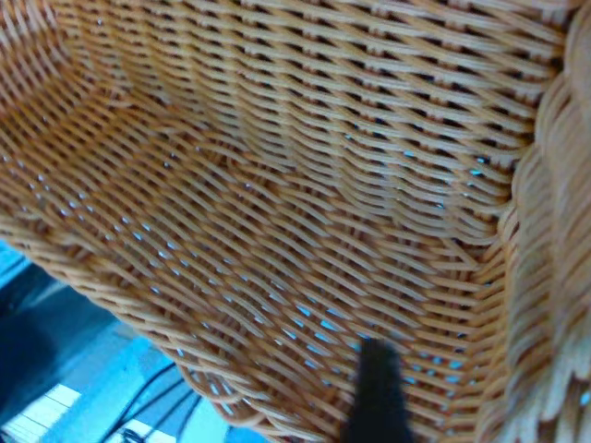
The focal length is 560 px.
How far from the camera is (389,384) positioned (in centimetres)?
10.4

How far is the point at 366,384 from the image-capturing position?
0.345 ft

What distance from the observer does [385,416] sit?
9.3 centimetres
